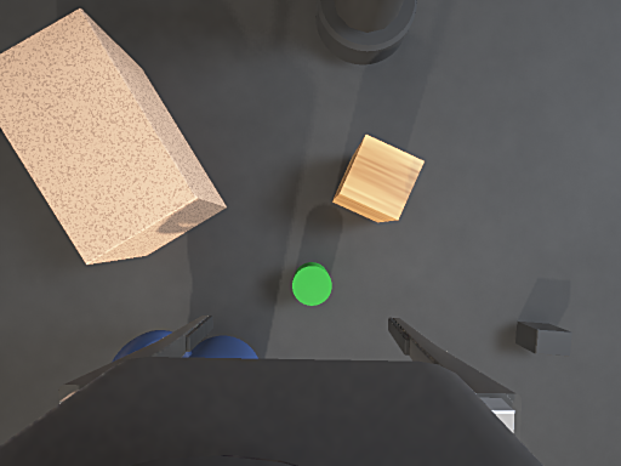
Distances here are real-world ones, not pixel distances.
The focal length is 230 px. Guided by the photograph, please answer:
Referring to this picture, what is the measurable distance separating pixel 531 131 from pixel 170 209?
0.331 m

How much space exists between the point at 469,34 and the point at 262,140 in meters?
0.226

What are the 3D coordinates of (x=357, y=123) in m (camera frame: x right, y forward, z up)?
(0.045, 0.226, 0.106)

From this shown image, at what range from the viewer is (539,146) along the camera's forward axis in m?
0.230

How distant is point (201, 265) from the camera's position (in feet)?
0.733

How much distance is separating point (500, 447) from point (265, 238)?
202mm

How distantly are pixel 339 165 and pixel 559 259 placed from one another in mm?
237

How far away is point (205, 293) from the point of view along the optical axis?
224 millimetres

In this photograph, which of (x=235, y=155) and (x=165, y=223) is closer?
(x=165, y=223)

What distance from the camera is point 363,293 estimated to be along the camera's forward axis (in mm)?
227

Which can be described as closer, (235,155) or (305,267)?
(305,267)

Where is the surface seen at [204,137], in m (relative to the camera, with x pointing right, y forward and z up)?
(-0.101, 0.223, 0.090)

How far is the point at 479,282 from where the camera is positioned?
0.230m

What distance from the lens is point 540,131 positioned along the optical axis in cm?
23.0

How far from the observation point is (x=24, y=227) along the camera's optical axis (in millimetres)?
219

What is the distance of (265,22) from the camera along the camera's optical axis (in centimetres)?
22.4

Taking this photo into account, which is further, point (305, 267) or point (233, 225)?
point (233, 225)

